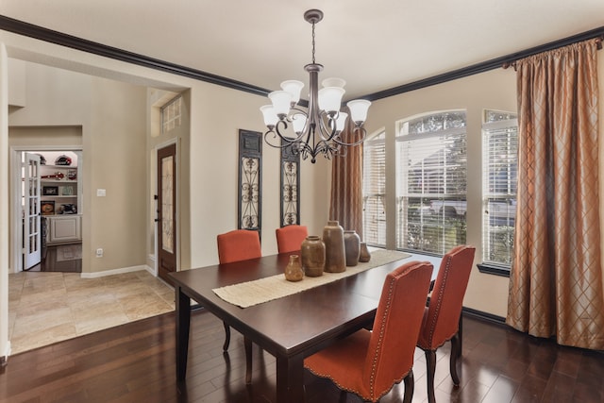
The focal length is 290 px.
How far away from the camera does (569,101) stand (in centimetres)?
247

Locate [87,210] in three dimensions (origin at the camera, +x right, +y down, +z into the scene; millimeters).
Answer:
(-3325, 146, 4562)

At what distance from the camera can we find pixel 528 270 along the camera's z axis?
2.71m

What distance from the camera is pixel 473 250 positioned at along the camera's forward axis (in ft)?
6.12

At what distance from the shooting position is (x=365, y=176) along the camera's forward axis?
14.1 ft

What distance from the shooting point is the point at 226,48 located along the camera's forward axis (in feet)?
9.14

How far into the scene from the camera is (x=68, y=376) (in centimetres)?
213

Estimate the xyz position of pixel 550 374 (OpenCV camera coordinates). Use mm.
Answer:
(1819, 1263, 2154)

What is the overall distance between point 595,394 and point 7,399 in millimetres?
3813

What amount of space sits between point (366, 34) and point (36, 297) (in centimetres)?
477

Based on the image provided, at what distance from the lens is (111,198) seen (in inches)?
188

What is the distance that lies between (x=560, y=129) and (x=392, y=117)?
176cm

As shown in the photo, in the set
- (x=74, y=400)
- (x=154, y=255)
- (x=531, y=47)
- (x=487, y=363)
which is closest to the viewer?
(x=74, y=400)

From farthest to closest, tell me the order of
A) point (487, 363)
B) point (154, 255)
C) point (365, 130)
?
point (154, 255), point (365, 130), point (487, 363)

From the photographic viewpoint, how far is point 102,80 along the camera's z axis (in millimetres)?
4633

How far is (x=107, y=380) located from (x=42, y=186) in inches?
310

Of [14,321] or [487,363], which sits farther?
[14,321]

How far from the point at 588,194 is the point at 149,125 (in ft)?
18.4

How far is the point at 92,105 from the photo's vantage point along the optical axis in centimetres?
457

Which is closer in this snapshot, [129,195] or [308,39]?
[308,39]

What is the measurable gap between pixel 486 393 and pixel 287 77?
3.42 m

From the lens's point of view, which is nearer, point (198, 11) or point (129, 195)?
point (198, 11)

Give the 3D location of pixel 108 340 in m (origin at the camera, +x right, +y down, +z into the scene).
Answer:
(-1.74, 1.24, 2.64)
